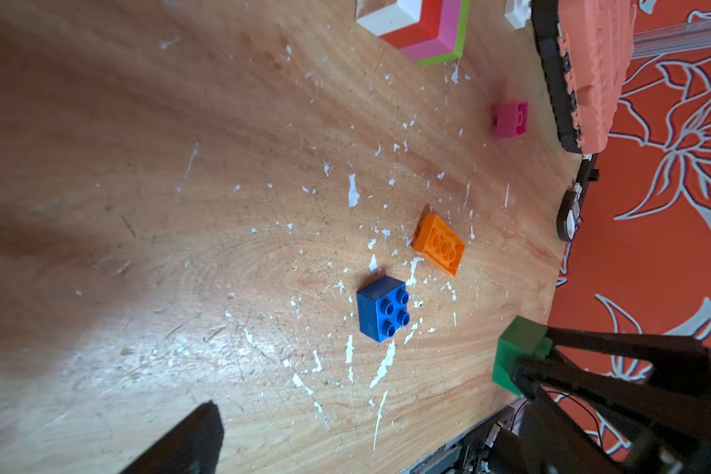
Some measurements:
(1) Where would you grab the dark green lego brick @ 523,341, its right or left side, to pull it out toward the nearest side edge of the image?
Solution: Right
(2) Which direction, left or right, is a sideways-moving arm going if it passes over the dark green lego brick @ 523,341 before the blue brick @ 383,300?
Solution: Left
